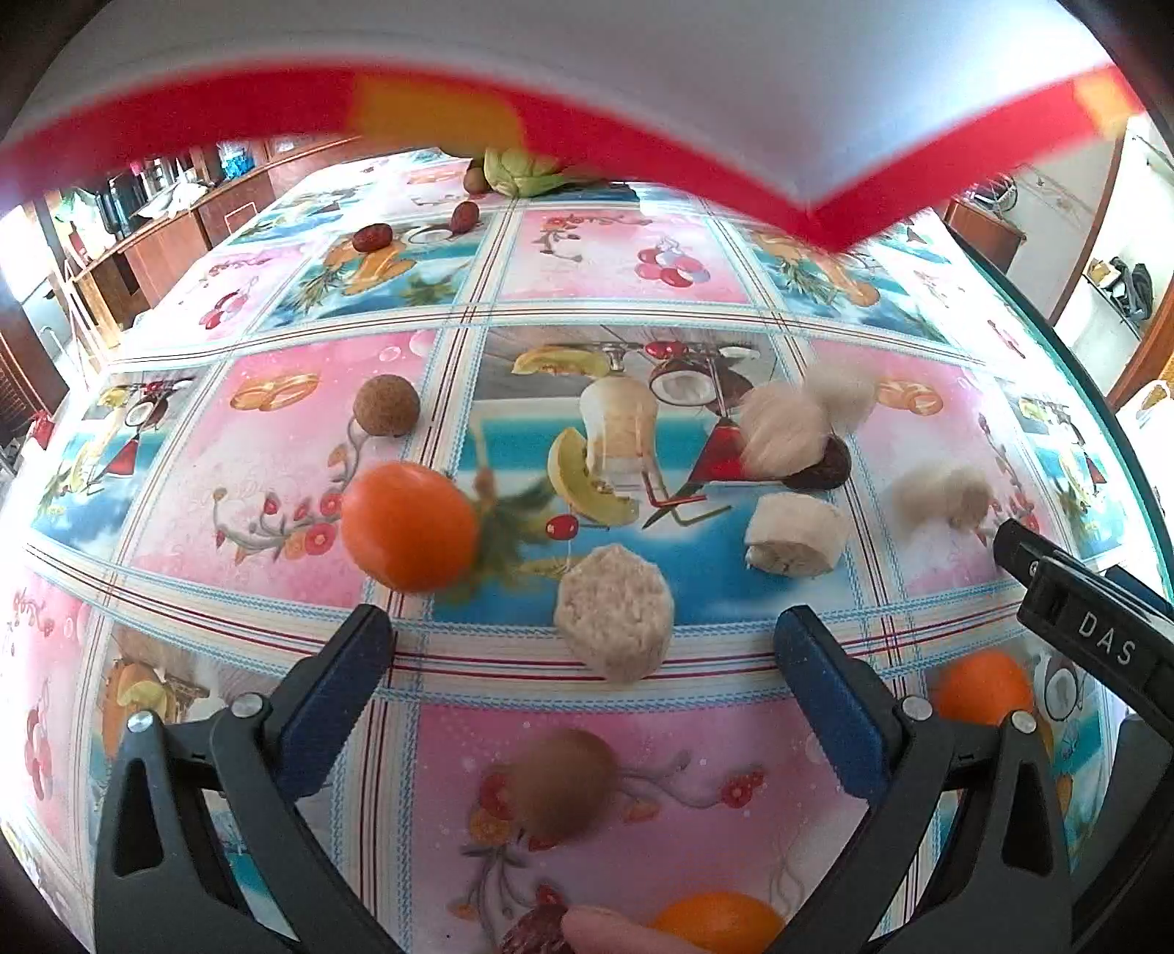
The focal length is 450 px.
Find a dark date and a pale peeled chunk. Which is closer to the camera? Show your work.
Dark date: at (826, 467), depth ~ 12.8 cm
Pale peeled chunk: at (613, 622), depth ~ 8.8 cm
Comparison: 8.8 < 12.8
Closer to the camera: pale peeled chunk
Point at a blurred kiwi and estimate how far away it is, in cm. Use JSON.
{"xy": [566, 782], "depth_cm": 8.7}
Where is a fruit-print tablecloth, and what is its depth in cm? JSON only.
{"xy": [602, 272], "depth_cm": 21.2}
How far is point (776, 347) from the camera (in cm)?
17.8
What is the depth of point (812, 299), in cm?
20.7
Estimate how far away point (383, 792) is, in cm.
8.3
